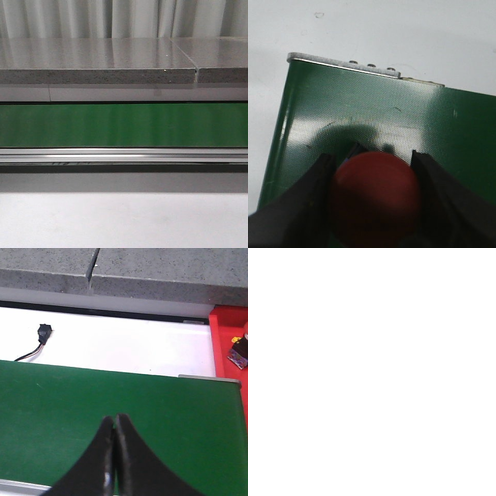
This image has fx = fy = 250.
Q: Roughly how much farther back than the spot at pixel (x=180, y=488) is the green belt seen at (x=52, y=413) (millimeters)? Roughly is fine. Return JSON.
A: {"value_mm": 238}
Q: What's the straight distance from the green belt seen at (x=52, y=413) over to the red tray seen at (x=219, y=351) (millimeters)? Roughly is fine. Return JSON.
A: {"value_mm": 269}
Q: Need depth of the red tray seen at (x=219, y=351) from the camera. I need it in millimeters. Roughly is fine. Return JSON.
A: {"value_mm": 407}
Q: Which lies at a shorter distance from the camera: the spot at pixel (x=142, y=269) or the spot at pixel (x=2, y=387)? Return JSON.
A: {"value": "spot at pixel (x=2, y=387)"}
